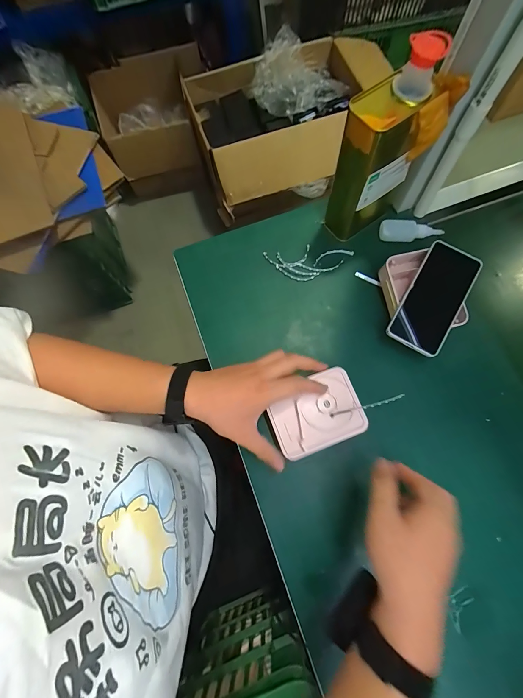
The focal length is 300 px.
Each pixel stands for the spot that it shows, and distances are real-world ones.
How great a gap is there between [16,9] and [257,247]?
51.50 inches

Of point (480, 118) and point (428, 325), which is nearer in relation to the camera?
point (480, 118)

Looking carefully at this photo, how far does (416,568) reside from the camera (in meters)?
0.265

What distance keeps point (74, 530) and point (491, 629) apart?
25.71 inches

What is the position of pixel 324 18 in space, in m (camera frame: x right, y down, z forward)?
(0.242, -1.244, 1.148)

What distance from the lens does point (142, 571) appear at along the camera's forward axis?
31.9cm

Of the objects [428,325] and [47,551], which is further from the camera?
[428,325]

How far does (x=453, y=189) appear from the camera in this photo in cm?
63.7

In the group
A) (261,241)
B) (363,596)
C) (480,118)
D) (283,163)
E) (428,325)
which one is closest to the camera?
(363,596)

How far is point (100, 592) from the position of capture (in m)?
0.244

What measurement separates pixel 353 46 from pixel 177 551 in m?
1.758

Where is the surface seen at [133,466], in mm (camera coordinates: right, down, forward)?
(-145, 135, 344)

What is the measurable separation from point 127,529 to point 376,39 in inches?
70.33

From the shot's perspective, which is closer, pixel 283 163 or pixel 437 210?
pixel 437 210

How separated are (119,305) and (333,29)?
1351 mm

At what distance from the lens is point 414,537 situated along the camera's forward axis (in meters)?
0.281

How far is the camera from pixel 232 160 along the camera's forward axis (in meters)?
1.080

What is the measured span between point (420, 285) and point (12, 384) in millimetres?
536

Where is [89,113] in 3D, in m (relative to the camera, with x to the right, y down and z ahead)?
(-0.608, -0.834, 1.106)

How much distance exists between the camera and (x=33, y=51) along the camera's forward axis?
107.1cm

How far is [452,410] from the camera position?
18.07 inches

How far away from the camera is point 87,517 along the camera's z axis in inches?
10.64

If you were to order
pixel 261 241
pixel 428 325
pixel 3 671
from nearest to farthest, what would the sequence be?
pixel 3 671
pixel 428 325
pixel 261 241
